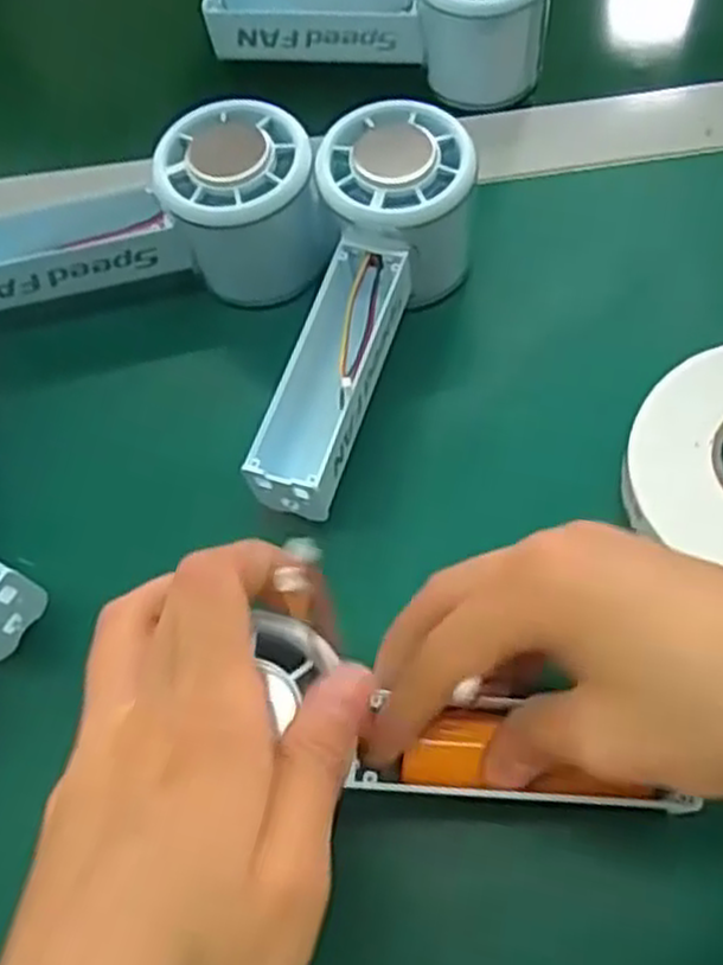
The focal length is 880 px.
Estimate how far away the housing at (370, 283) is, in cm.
32.5
